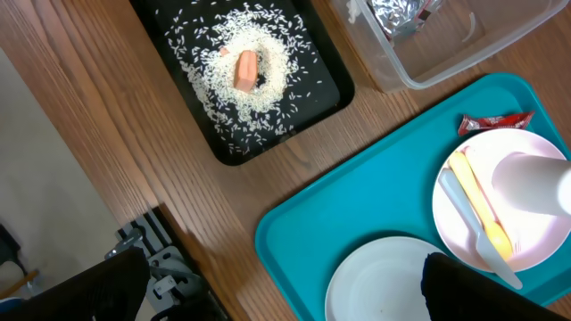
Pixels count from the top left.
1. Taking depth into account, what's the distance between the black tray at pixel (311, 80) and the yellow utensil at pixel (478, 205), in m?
~0.271 m
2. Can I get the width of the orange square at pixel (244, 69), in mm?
~25 mm
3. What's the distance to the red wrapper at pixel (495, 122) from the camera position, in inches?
~14.7 in
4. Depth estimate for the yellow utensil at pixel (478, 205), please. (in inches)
~14.7 in
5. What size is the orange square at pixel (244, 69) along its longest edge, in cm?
~4.9 cm
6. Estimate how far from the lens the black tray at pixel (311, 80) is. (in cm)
~37.6 cm
